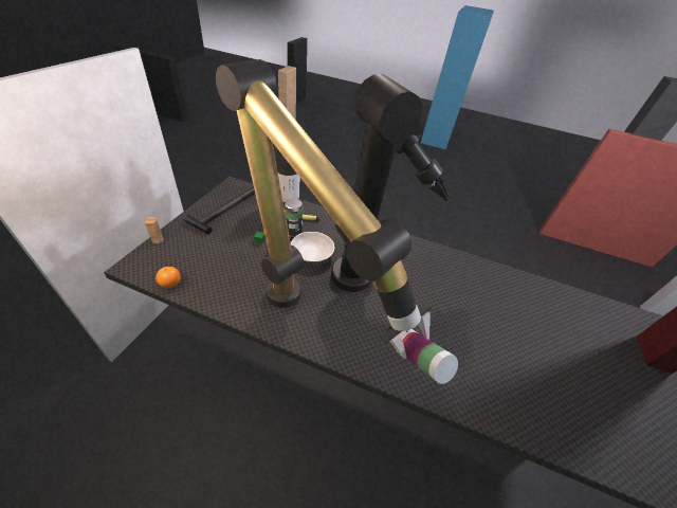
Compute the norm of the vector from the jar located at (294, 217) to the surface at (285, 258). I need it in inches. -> My estimate is 10.8 inches.
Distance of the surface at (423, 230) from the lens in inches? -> About 101.0 inches from the camera.
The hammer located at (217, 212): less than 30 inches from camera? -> No.
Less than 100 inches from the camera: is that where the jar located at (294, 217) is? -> Yes.
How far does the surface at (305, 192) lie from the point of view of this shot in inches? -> About 109.3 inches.
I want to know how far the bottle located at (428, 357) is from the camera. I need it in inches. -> 23.6 inches or so.
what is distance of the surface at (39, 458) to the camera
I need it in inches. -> Depth: 50.3 inches.
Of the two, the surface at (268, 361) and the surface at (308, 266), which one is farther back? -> The surface at (268, 361) sits farther back.
